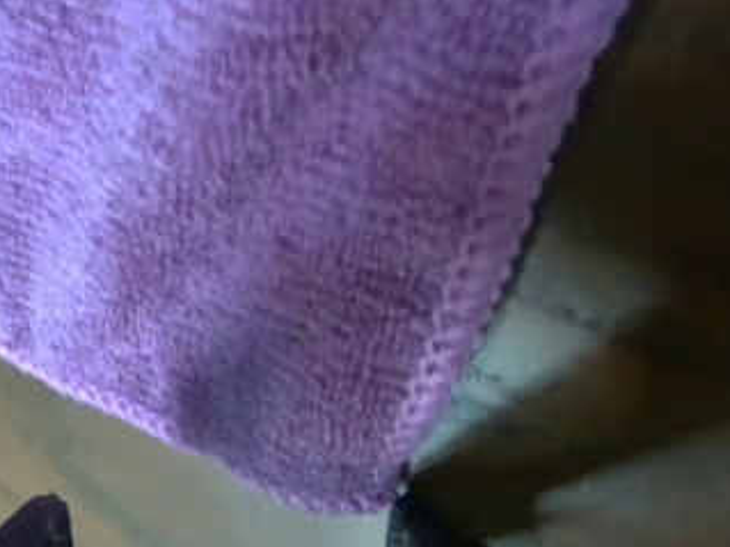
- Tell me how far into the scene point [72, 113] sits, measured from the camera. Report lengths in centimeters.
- Around 8.7 cm.
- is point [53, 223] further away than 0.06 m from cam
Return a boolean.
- True
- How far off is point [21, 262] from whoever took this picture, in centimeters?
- 10.2 cm from the camera.
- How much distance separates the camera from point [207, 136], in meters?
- I'd say 0.080 m.
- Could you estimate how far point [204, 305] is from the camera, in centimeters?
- 9.1 cm or so.
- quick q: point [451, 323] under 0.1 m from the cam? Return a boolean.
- True
